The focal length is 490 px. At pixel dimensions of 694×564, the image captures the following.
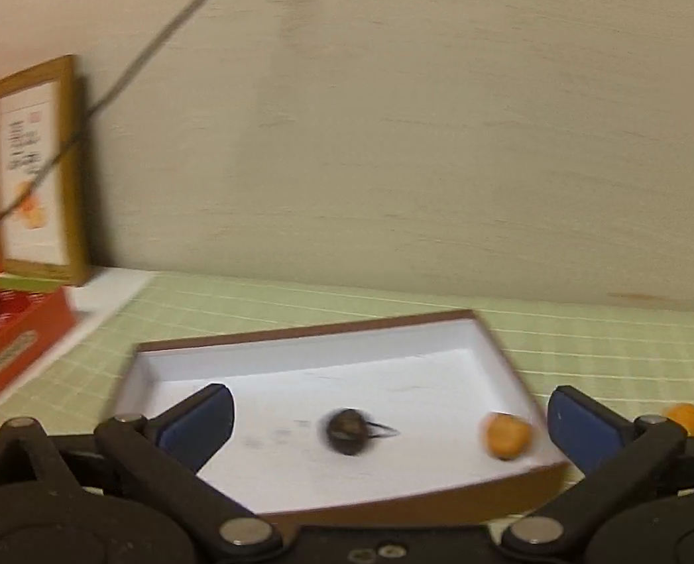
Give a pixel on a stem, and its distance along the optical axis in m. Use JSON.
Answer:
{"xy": [347, 430], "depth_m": 0.353}

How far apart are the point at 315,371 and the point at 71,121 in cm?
51.4

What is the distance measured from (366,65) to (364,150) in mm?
99

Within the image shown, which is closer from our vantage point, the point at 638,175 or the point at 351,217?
the point at 638,175

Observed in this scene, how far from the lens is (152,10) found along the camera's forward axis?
557 mm

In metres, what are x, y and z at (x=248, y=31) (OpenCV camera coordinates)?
(-0.125, -0.301, 0.537)

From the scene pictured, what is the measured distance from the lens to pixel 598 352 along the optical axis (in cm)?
44.6

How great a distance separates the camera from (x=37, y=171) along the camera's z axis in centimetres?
65.6

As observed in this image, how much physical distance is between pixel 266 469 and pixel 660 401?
0.34 meters

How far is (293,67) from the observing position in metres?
0.54

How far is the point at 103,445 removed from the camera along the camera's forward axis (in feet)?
0.28

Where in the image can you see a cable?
(173, 28)

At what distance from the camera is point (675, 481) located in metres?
0.08

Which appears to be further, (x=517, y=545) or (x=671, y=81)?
(x=671, y=81)

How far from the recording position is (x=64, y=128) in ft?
2.00

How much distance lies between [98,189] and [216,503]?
2.491 ft

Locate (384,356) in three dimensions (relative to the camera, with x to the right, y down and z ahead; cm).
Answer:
(3.5, 7.1, 46.7)

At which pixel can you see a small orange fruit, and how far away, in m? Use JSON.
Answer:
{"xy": [505, 434], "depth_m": 0.327}

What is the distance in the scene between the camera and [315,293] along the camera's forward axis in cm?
59.8

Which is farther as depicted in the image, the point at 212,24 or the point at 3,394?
the point at 212,24
